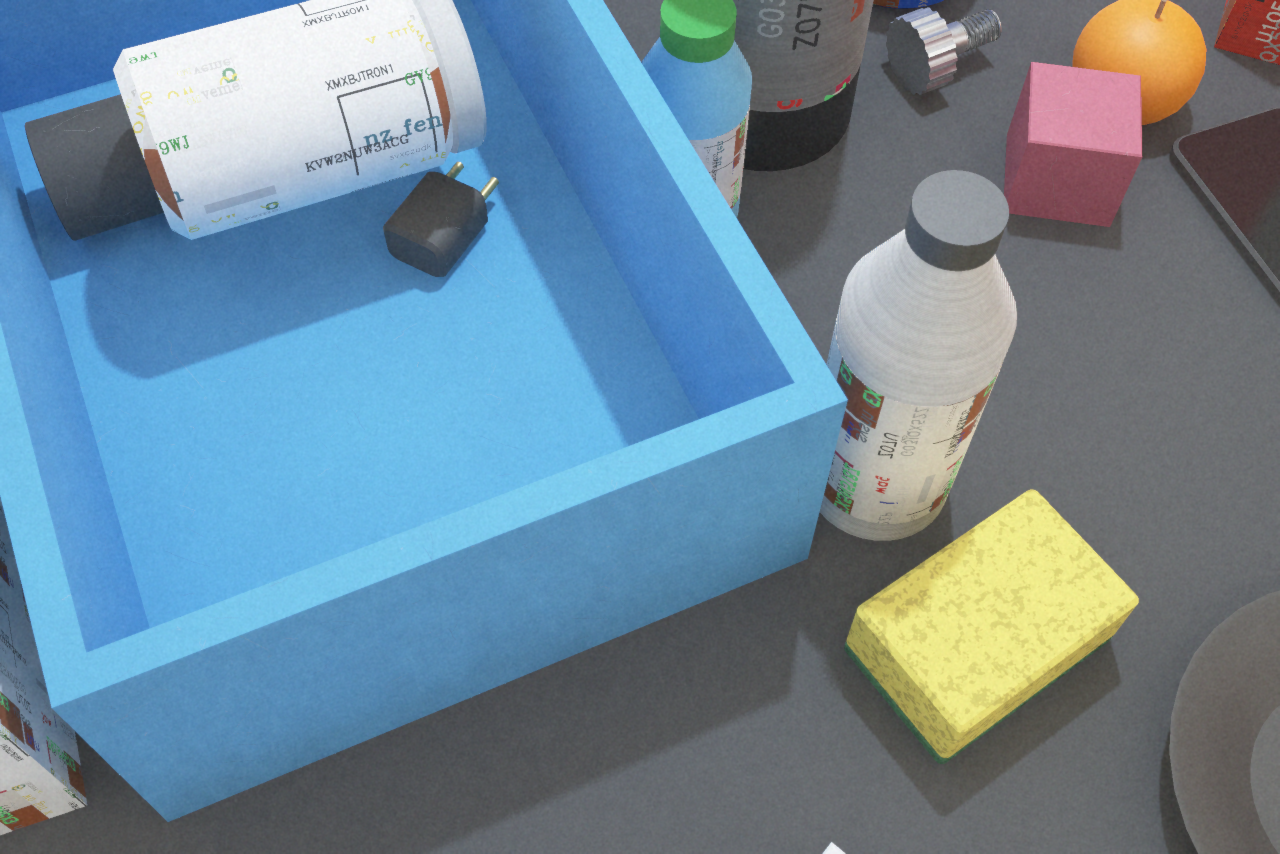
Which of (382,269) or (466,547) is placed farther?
(382,269)

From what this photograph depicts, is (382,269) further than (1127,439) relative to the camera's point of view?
Yes

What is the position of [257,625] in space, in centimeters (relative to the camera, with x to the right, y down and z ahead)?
(-11.4, 5.9, 42.0)

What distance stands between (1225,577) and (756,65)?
0.288 m

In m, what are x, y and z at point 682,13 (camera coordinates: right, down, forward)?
(0.017, -0.163, 0.557)

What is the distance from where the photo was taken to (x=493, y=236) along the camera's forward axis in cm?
64.5

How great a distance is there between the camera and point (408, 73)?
55.9 cm

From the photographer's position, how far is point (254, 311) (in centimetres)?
62.2

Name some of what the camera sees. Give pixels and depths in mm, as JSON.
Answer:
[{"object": "bottle", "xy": [918, 357], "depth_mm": 464}, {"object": "jar", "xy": [300, 106], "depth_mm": 549}]

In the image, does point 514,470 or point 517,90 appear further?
point 517,90

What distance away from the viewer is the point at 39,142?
60.0 cm

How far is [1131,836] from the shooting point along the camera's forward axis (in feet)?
1.672

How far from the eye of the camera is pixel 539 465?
58.3 cm

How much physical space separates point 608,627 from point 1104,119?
0.315 meters

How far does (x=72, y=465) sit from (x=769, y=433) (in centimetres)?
25.3

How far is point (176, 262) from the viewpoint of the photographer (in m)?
0.636

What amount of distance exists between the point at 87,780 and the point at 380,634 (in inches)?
5.75

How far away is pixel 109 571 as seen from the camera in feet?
1.654
